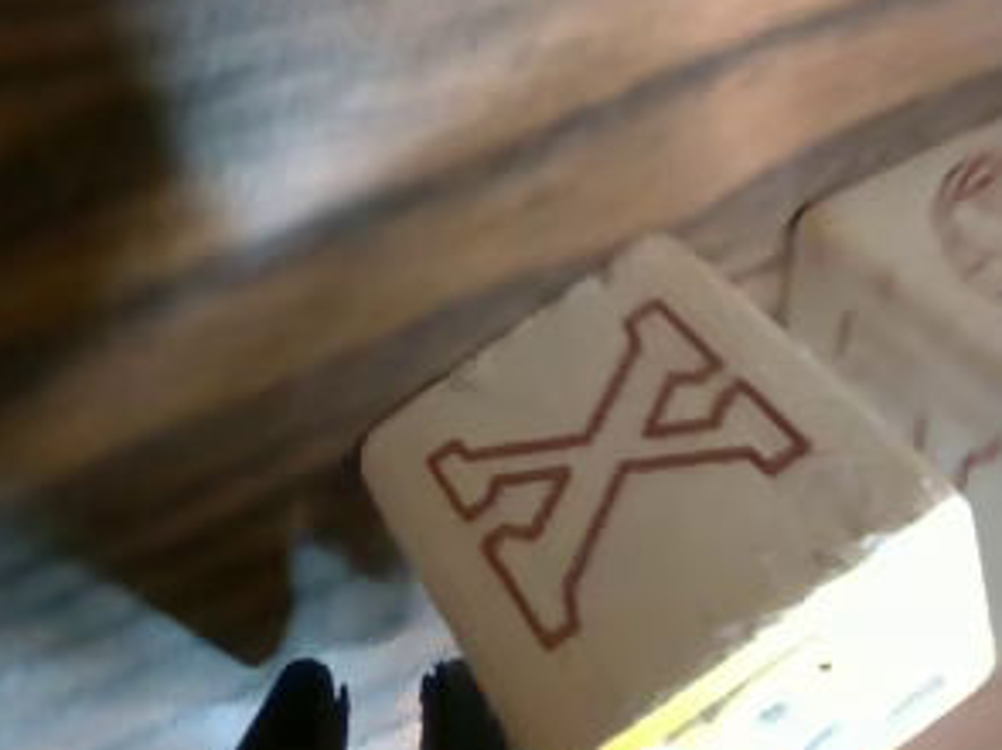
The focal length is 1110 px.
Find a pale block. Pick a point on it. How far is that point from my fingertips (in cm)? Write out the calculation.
Where the fingertips would meet: pixel (360, 718), depth ~ 9.5 cm
Pale block: pixel (690, 547), depth ~ 7.0 cm
Ahead = object depth - fingertip depth = 7.0 - 9.5 = -2.5 cm
Right of the fingertips ~ 2.1 cm
Down from the fingertips ~ -2.0 cm
Total distance = sqrt(ahead**2 + right**2 + down**2) = sqrt((-2.5)**2 + 2.1**2 + (-2.0)**2) = 3.8 cm
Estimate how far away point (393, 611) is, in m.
0.10
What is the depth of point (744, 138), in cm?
8.2
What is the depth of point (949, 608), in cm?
7.3
